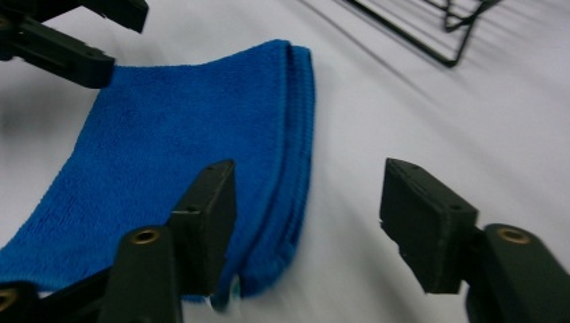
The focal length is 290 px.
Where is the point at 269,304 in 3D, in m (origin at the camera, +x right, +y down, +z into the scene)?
(-0.007, 0.065, 0.132)

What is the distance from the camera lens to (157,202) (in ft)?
0.541

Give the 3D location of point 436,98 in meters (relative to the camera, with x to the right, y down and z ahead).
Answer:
(0.090, -0.037, 0.172)

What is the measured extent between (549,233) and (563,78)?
9.5 centimetres

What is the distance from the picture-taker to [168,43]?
0.249m

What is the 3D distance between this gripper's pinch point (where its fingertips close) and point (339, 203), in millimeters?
46

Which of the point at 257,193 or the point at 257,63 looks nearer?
the point at 257,193

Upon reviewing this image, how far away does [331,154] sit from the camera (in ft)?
0.546

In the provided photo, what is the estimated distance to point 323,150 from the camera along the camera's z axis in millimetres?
169

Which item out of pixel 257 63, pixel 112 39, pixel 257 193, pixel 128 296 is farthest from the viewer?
pixel 112 39

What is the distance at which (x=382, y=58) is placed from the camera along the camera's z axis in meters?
0.195

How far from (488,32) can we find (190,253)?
0.224 metres

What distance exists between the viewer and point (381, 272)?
0.131 m

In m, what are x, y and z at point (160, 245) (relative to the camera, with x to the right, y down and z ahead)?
(-0.026, 0.018, 0.062)

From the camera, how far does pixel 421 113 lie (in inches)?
6.63

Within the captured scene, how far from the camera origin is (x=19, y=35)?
0.150 metres

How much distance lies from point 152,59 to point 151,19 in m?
0.062

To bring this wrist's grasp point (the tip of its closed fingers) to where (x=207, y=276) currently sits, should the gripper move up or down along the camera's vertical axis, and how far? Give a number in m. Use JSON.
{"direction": "down", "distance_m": 0.021}

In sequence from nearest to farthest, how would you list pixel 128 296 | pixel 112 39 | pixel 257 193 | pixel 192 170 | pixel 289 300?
pixel 128 296
pixel 289 300
pixel 257 193
pixel 192 170
pixel 112 39

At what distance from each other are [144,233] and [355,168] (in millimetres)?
117

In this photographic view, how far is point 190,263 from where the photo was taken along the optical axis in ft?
0.229

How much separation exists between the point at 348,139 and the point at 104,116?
0.558ft

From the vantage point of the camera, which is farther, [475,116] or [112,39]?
[112,39]

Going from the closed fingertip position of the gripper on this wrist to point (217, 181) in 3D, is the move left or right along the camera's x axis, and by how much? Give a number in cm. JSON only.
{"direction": "left", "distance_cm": 2.8}

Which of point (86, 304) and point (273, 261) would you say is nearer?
point (86, 304)

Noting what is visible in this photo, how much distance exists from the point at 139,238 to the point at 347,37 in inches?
7.80

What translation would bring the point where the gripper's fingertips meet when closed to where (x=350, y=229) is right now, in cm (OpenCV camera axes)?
(2.3, 2.7, 3.1)
